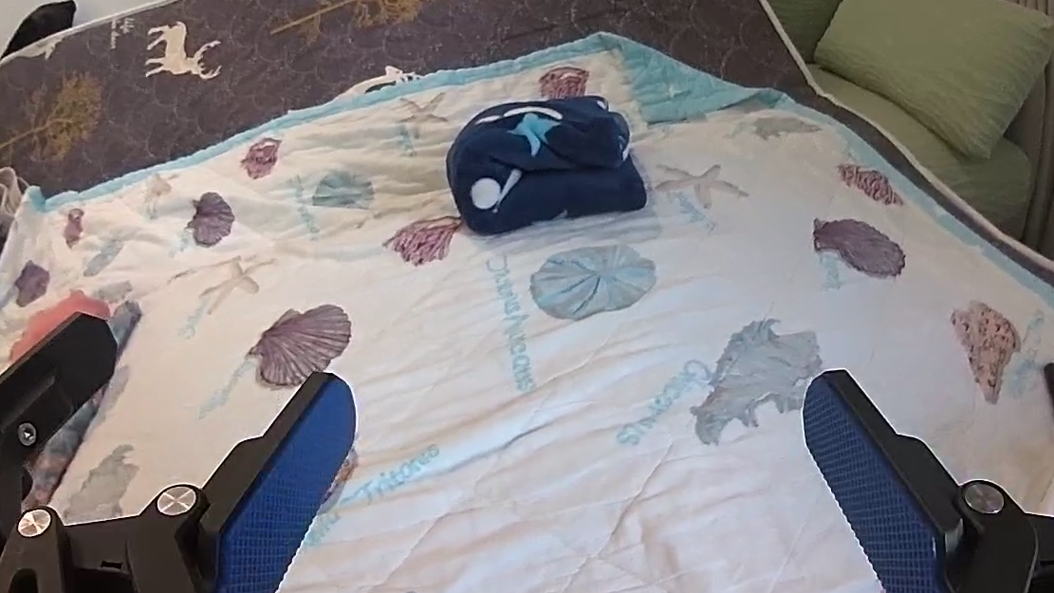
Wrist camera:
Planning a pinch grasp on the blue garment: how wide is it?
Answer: 5.1 inches
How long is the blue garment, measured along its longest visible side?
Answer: 7.6 inches
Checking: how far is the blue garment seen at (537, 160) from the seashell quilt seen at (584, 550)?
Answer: 15.8 inches
